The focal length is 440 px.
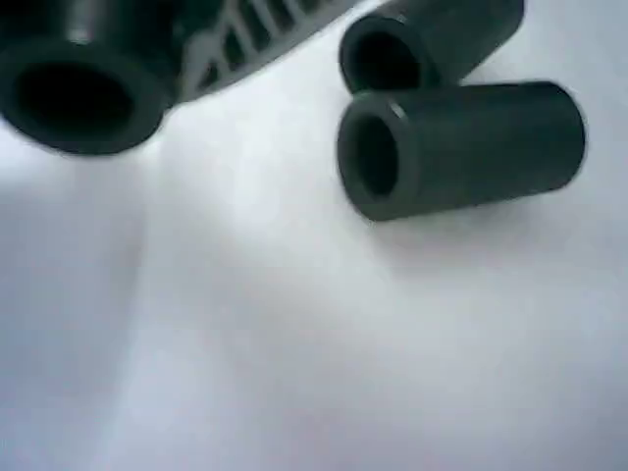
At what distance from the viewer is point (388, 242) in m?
0.16

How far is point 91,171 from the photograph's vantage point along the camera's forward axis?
151mm

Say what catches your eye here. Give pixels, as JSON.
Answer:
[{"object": "black sleeve", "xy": [74, 94]}]
